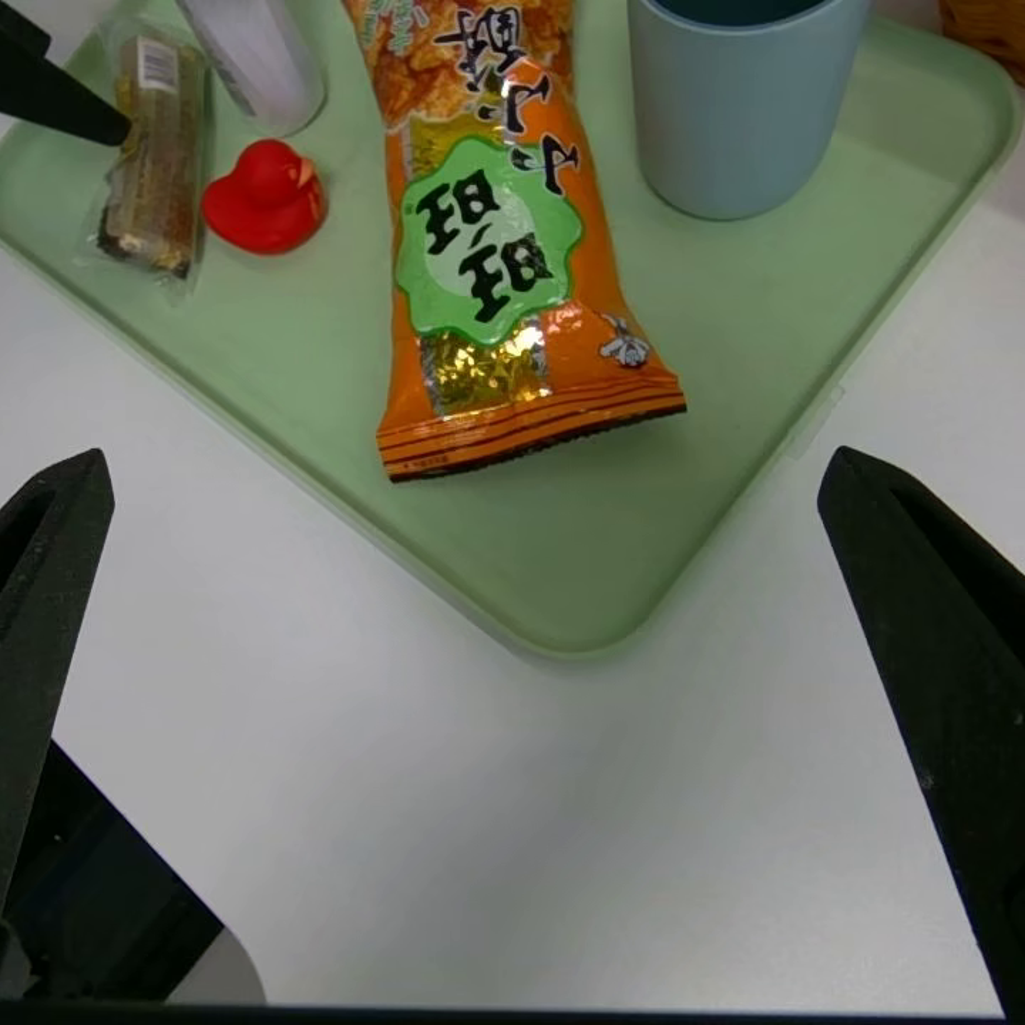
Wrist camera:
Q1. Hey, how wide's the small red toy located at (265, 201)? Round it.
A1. 5 cm, roughly.

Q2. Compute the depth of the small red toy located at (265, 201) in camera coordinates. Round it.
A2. Maybe 37 cm.

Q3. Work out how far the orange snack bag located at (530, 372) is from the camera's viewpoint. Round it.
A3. About 32 cm from the camera.

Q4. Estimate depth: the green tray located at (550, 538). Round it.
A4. That's 33 cm.

